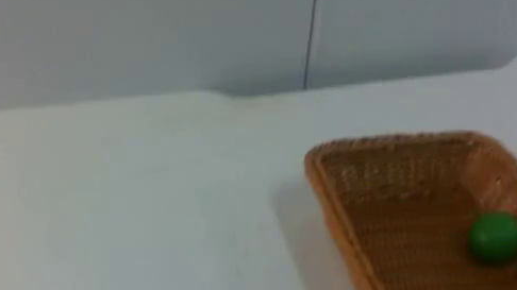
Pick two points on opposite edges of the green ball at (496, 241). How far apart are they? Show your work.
Physical size ≈ 4.4 cm
Edges: (496, 212), (496, 263)
Size in the image = 263 - 212 = 51 px
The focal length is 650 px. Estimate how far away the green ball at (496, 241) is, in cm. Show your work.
Depth = focal length * physical size / size in the image = 650 * 4.4 / 51 = 56.1 cm
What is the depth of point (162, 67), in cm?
80.2
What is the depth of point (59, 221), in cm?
63.5
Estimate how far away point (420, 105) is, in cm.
79.3
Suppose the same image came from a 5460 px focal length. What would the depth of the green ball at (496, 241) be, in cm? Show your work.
Depth = focal length * physical size / size in the image = 5460 * 4.4 / 51 = 471.1 cm
